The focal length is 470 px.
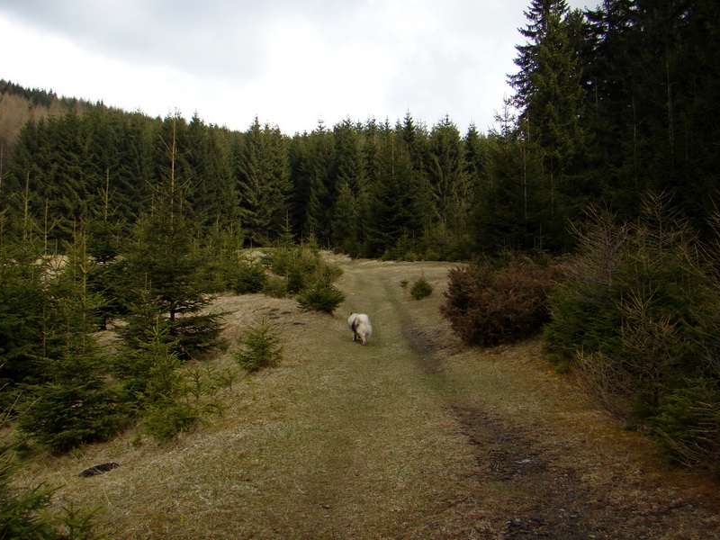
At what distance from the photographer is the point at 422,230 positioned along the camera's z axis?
39159 millimetres

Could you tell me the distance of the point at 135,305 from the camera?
1021 cm

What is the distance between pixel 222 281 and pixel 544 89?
2366 centimetres

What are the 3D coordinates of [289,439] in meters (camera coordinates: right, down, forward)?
(-0.96, 2.30, 6.32)

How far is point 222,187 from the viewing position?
2045 inches

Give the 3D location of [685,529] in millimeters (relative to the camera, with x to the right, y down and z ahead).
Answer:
(2312, 1847, 3354)

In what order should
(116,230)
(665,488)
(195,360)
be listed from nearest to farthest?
(665,488)
(195,360)
(116,230)

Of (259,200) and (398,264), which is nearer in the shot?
(398,264)

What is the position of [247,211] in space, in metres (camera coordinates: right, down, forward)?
(-12.82, -6.58, 52.85)

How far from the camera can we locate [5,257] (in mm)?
9926

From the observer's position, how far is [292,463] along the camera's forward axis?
554 cm

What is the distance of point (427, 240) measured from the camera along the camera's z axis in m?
36.3

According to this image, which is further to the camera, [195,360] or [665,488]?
[195,360]

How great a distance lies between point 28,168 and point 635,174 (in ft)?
177

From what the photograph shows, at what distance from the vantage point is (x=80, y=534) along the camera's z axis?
11.4 feet

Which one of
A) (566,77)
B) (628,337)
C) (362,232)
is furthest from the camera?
(362,232)

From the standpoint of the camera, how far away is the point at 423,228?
128ft

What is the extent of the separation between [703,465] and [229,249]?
21.9 meters

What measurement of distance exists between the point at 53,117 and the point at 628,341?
66531mm

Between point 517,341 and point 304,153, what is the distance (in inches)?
2213

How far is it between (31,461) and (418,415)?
18.8 ft

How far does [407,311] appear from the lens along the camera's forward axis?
1871cm
